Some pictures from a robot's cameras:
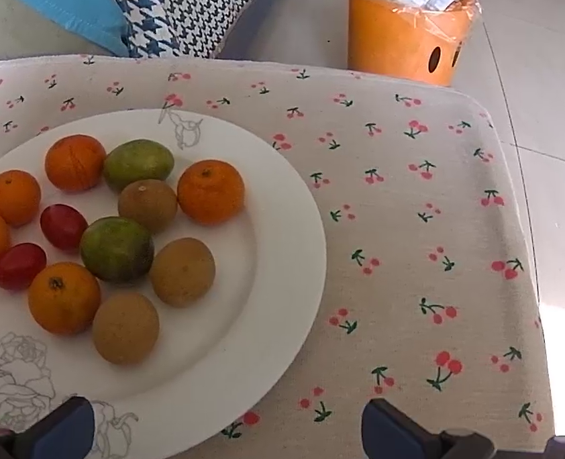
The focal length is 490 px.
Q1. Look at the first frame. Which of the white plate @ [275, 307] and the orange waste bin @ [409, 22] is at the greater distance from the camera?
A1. orange waste bin

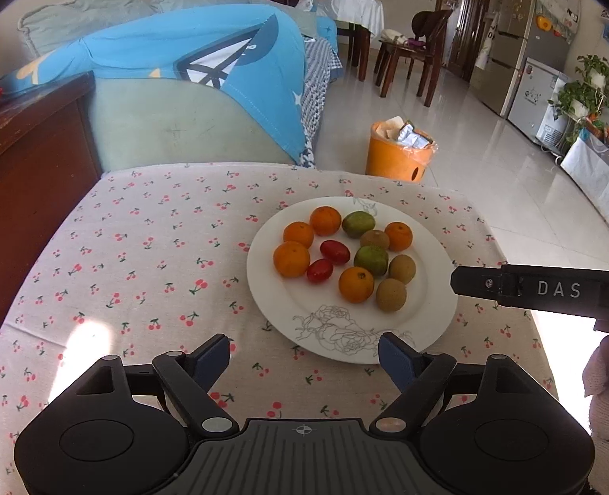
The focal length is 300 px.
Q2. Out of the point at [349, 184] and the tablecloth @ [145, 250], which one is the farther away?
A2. point at [349, 184]

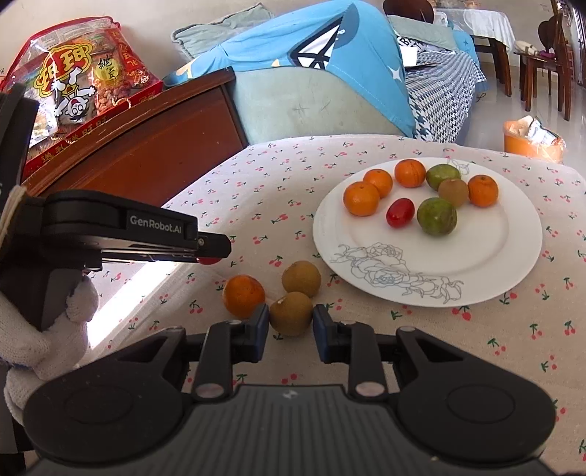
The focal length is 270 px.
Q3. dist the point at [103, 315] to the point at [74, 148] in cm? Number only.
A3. 23.3

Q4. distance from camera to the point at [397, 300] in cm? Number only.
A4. 15.4

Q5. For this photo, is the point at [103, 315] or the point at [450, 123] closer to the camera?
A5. point at [103, 315]

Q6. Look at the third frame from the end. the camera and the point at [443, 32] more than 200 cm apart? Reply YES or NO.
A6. NO

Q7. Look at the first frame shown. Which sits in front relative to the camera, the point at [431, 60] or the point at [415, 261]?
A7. point at [415, 261]

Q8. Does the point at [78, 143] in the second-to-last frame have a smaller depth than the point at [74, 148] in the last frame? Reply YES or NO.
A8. NO

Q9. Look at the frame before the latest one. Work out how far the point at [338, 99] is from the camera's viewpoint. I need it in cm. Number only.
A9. 172.4

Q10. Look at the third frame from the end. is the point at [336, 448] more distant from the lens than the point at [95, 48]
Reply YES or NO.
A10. NO

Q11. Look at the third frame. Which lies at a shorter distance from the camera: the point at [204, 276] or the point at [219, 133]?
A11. point at [204, 276]

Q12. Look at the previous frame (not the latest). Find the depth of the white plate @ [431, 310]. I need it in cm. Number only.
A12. 24.8

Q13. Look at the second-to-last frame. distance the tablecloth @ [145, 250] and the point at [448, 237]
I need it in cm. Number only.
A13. 35.3

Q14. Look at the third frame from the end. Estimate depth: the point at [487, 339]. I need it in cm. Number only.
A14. 20.9

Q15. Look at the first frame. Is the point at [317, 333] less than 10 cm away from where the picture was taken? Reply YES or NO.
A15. NO

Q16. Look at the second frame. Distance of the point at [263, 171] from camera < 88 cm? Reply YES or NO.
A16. YES

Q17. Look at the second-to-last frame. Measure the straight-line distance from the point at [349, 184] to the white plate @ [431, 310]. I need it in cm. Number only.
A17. 21.1

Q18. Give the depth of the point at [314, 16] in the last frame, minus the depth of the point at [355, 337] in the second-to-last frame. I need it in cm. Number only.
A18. 5.8

